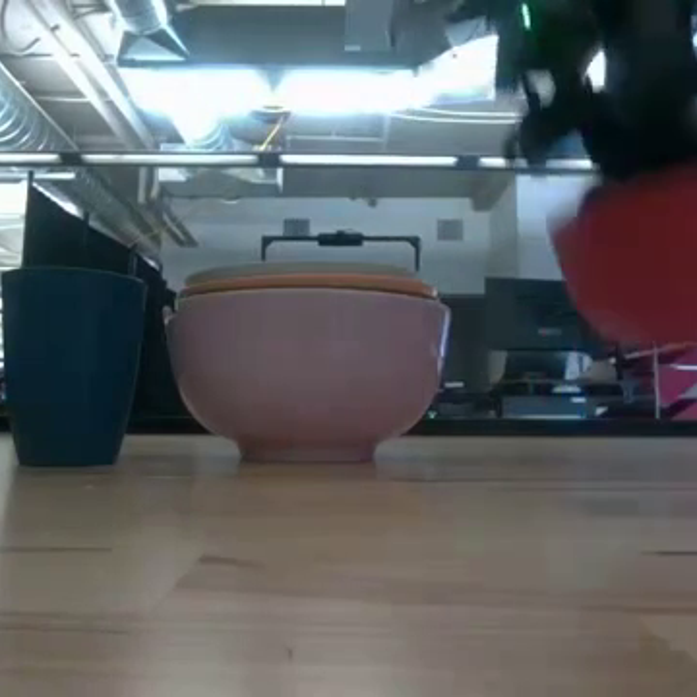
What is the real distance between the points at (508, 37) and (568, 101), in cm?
7.9
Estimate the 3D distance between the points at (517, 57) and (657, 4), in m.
0.090
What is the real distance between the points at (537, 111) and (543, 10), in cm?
8.3
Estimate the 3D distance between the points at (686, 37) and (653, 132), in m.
0.074
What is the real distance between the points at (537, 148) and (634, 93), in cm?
7.6
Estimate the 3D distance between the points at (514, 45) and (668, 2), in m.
0.098
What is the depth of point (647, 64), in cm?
33.9
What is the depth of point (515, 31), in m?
0.436
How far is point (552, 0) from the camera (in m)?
0.433
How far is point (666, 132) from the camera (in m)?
0.378
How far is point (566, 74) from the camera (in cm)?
40.0
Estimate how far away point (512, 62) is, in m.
0.448
